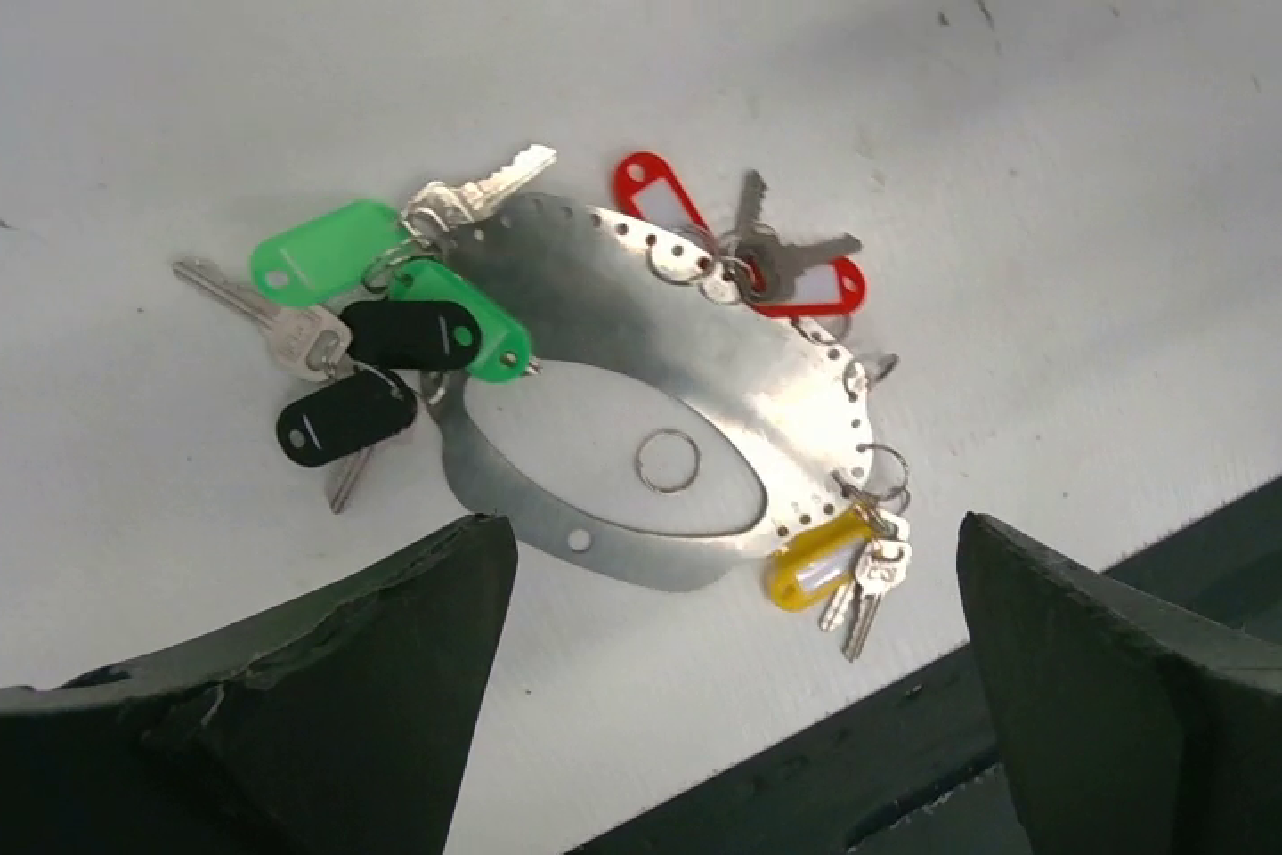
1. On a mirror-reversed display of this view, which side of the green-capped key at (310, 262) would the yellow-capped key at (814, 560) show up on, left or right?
Left
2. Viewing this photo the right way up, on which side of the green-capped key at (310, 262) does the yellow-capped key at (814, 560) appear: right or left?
Right
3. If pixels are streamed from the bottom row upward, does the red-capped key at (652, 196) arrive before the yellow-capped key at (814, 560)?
No
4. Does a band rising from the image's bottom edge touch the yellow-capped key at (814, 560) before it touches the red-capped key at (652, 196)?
Yes
